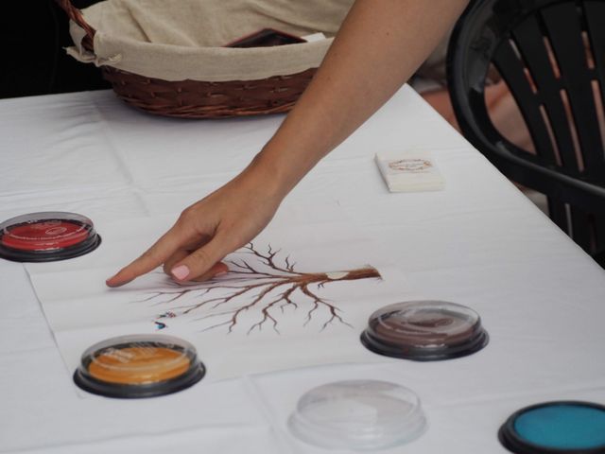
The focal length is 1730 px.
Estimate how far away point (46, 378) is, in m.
1.234
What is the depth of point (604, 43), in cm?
198.4
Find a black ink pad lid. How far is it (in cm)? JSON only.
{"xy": [139, 366], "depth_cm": 120.2}
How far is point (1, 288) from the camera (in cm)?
138.8
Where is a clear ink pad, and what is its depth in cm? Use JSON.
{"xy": [358, 415], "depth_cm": 114.5}
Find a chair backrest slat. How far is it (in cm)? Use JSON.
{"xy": [546, 87], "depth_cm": 197.0}
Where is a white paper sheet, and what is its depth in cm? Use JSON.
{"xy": [239, 305], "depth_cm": 134.3}
